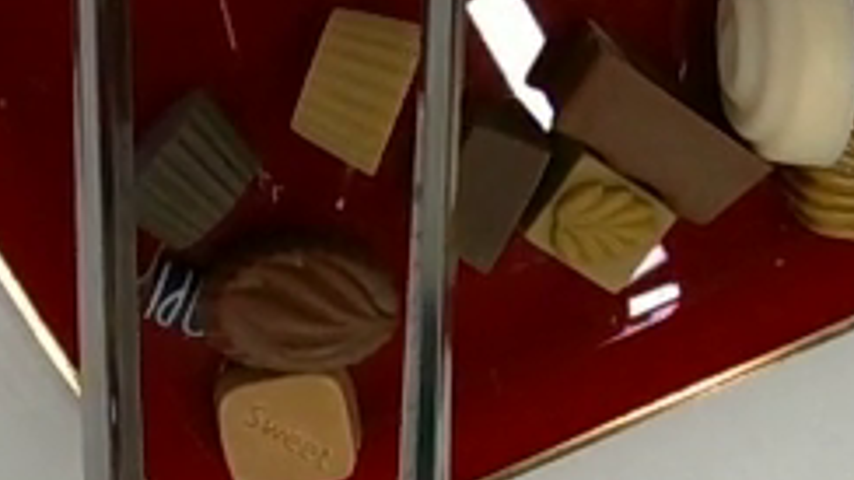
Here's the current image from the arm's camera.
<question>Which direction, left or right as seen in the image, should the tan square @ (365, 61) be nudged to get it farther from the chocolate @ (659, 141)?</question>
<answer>left</answer>
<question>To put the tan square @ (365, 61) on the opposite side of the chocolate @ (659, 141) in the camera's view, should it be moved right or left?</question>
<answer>right</answer>
